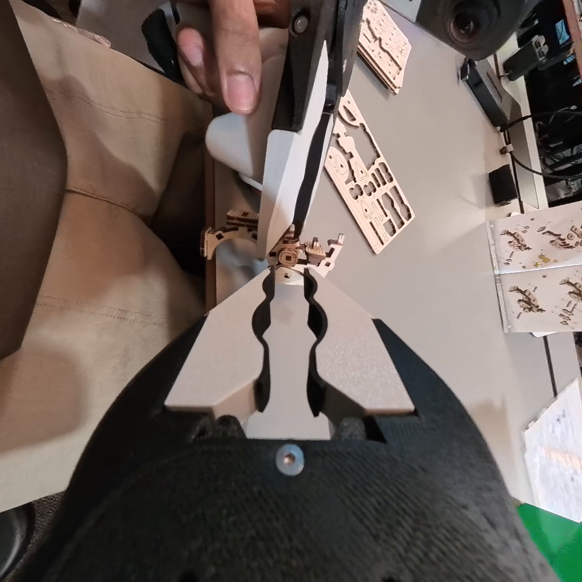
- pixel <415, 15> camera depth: 0.136 m.
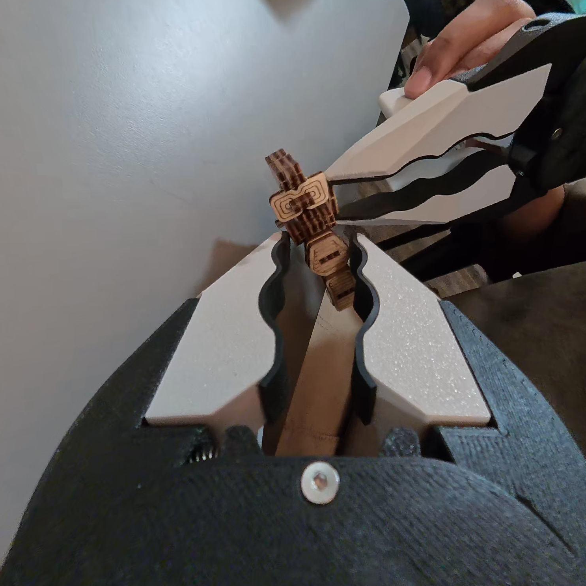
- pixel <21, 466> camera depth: 0.093 m.
